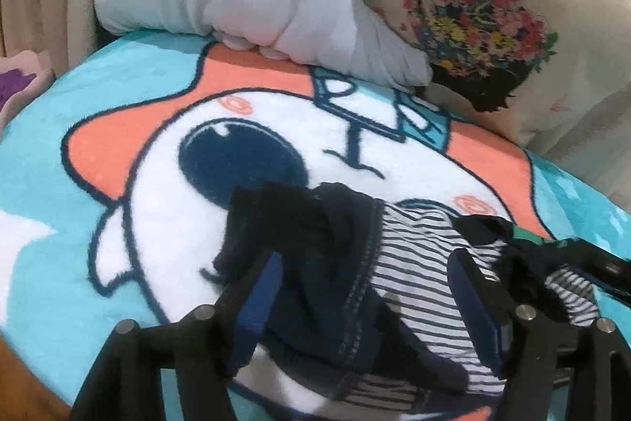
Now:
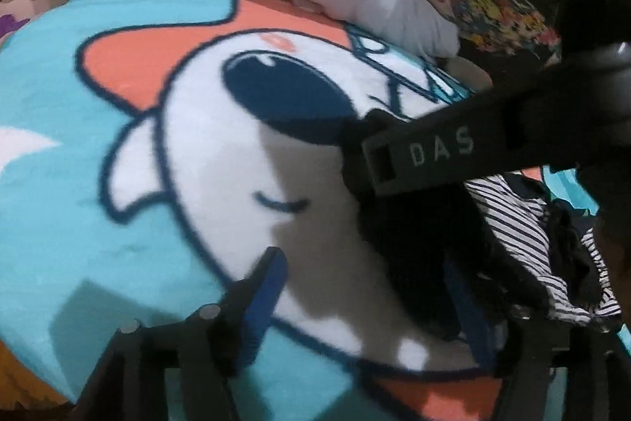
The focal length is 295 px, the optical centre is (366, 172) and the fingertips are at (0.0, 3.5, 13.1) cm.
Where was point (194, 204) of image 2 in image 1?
[155, 280]
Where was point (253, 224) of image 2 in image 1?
[201, 294]
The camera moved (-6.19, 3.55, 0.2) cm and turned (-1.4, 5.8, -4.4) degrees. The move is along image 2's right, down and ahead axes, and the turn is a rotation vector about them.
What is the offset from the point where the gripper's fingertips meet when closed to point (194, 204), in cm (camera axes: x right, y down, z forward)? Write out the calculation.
Same point in image 1: (155, 280)
Lens distortion: too large to triangulate
Depth: about 11.8 cm
Right of the camera: about -7.9 cm
Down from the camera: about 1.4 cm
Offset = (right, down, depth) - fingertips = (-7.9, 1.4, 11.8) - (0.0, 3.5, 13.1) = (-7.9, -2.1, -1.3) cm
Would the fingertips close on that exact spot? no
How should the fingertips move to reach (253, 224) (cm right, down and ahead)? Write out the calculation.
Same point in image 1: (201, 294)
Lens distortion: too large to triangulate
Depth: about 12.8 cm
Right of the camera: about -5.2 cm
Down from the camera: about 2.4 cm
Offset = (right, down, depth) - fingertips = (-5.2, 2.4, 12.8) - (0.0, 3.5, 13.1) = (-5.2, -1.1, -0.3) cm
Would the fingertips close on that exact spot? no
